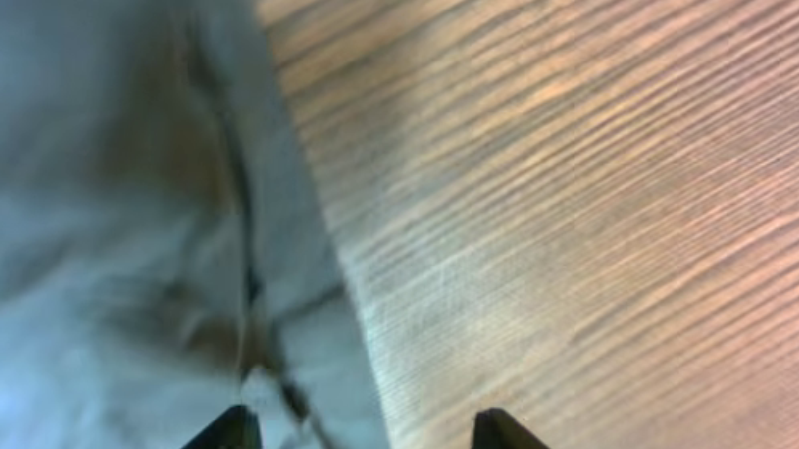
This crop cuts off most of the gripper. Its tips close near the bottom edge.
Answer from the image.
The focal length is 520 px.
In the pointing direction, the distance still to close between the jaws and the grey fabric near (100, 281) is 6.8 cm.
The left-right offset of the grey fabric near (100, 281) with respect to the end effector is 8.1 cm left.
